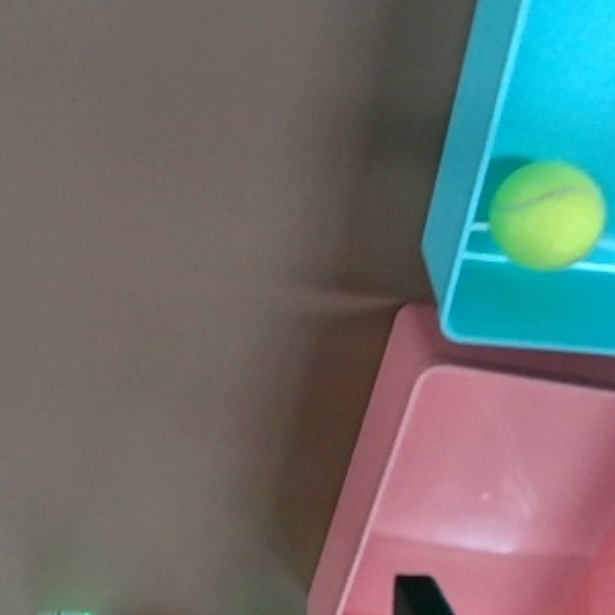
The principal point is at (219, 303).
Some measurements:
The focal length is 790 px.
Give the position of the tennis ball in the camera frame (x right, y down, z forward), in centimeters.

(18.7, -5.4, 44.8)

